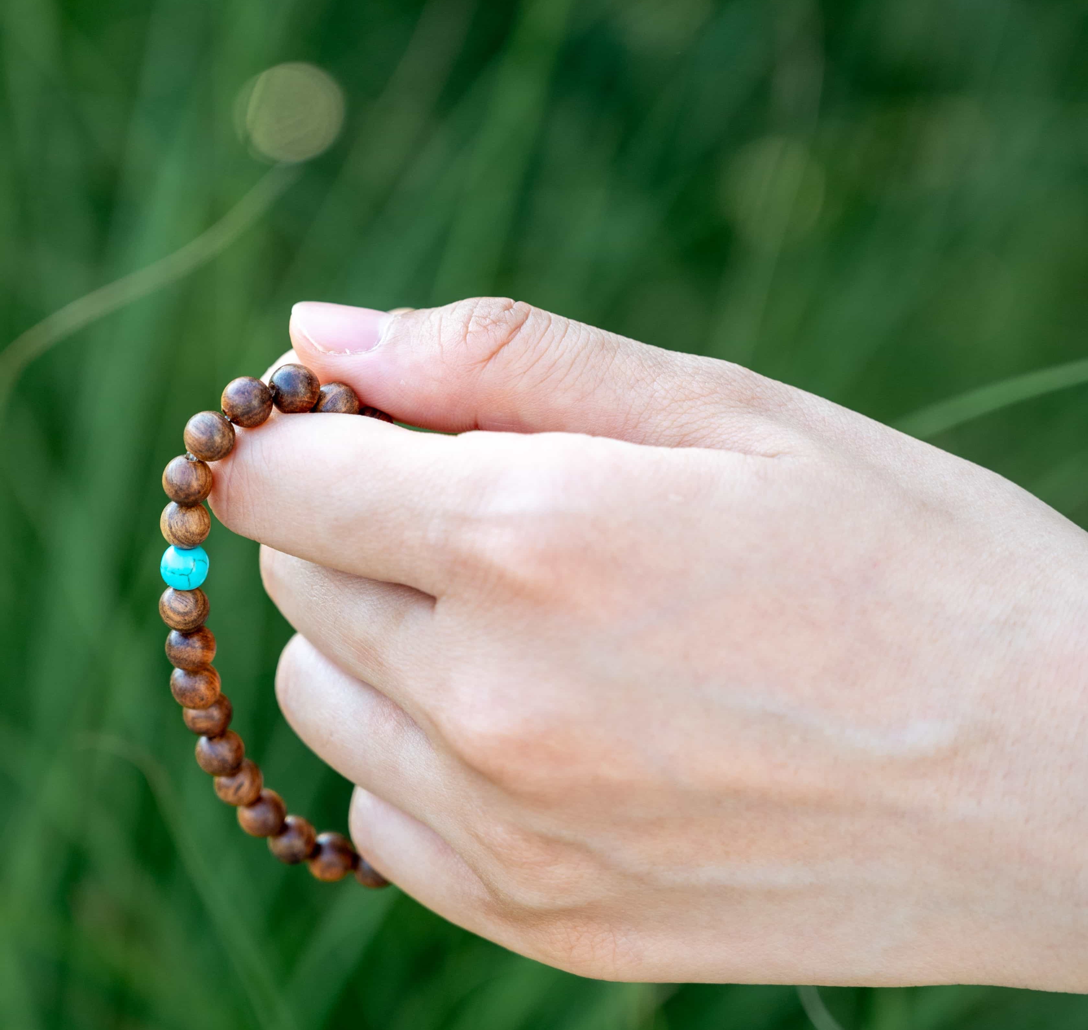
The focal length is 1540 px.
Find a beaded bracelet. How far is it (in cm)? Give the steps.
Position in the image: (194, 617)
Endpoints: (224, 391), (281, 860)
Size in pixels = √((281 − 224)² + (860 − 391)²) = 472 px
True size ≈ 7.3 cm
Distance from the camera = focal length × true size ÷ size in pixels = 1540 × 7.3 ÷ 472 = 23.8 cm
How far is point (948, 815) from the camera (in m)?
0.21
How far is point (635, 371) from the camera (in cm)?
22.7
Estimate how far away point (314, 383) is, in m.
0.23
